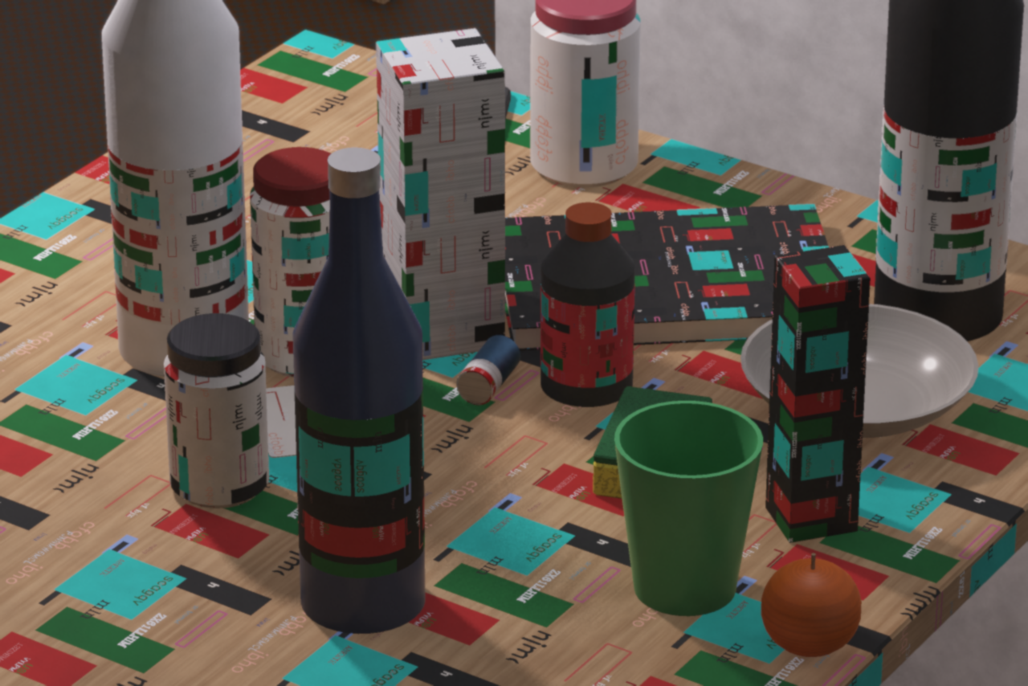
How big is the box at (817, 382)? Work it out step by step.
Physical size ~ 18.8 cm
Edges: (812, 538), (823, 248)
Size in pixels = sqrt((823 - 812)**2 + (538 - 248)**2) = 290 px
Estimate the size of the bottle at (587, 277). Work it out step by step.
Physical size ~ 13.6 cm
Edges: (587, 202), (587, 406)
Size in pixels = 406 - 202 = 204 px
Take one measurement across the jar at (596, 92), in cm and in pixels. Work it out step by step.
Physical size ~ 7.7 cm
Edges: (531, 92), (639, 93)
Size in pixels = sqrt((639 - 531)**2 + (93 - 92)**2) = 108 px
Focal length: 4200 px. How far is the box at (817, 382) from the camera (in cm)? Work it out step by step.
Distance = focal length * physical size / size in pixels = 4200 * 18.8 / 290 = 272.3 cm
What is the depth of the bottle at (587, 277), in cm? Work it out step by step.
Distance = focal length * physical size / size in pixels = 4200 * 13.6 / 204 = 280.0 cm
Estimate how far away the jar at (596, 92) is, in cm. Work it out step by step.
Distance = focal length * physical size / size in pixels = 4200 * 7.7 / 108 = 299.4 cm
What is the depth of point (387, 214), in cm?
278.6
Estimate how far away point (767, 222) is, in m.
2.929
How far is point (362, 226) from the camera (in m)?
2.405
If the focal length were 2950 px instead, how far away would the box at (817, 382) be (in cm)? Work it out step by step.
Distance = focal length * physical size / size in pixels = 2950 * 18.8 / 290 = 191.2 cm
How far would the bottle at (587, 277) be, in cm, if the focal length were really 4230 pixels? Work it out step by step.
Distance = focal length * physical size / size in pixels = 4230 * 13.6 / 204 = 282.0 cm
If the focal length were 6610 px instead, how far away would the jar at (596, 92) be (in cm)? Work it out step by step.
Distance = focal length * physical size / size in pixels = 6610 * 7.7 / 108 = 471.3 cm
